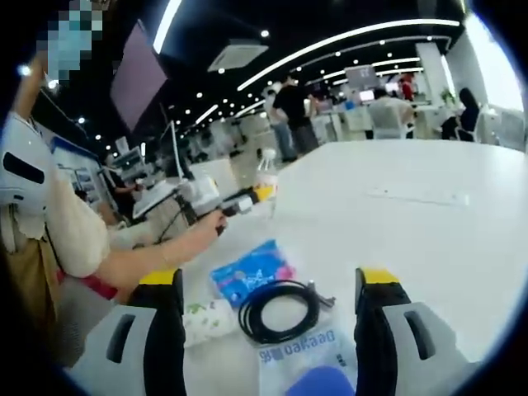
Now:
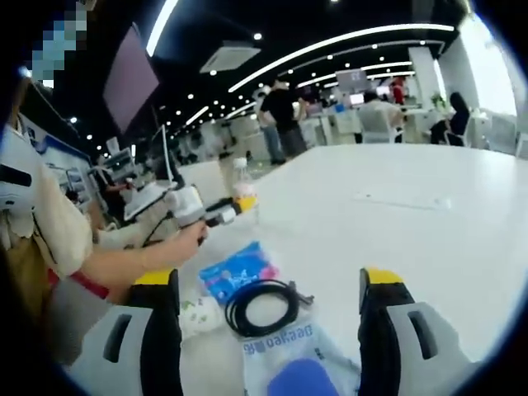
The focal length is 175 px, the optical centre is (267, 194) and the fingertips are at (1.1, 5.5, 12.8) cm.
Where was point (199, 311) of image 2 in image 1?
[211, 315]
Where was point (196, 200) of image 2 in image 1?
[213, 189]
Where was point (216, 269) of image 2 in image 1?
[229, 269]
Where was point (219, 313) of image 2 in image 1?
[232, 317]
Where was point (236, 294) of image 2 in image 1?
[250, 296]
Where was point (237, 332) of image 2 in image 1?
[252, 337]
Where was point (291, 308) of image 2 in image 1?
[311, 311]
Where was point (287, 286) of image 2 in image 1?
[306, 287]
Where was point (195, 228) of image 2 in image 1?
[213, 218]
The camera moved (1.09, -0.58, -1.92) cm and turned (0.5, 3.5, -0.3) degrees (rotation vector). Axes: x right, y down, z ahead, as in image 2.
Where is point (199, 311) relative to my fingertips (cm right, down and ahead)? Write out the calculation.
Same point in image 1: (211, 315)
Lens distortion: too large to triangulate
Depth ~ 18.6 cm
Right of the camera ~ -9.3 cm
Down from the camera ~ 16.0 cm
From the fingertips = (right, down, depth) - fingertips = (-9.3, 16.0, 18.6) - (1.1, 5.5, 12.8) = (-10.4, 10.5, 5.8) cm
Is that point where the fingertips would close? no
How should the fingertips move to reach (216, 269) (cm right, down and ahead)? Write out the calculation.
Same point in image 1: (229, 269)
Lens distortion: small
Without the rotation = (229, 269) rotated by (-0.5, -3.5, 0.3) degrees = (217, 272)
Shift in y = 272 - 269 = 3 px, too small to triangulate
Depth ~ 28.4 cm
Right of the camera ~ -9.1 cm
Down from the camera ~ 13.4 cm
From the fingertips = (right, down, depth) - fingertips = (-9.1, 13.4, 28.4) - (1.1, 5.5, 12.8) = (-10.2, 7.9, 15.6) cm
Is that point where the fingertips would close? no
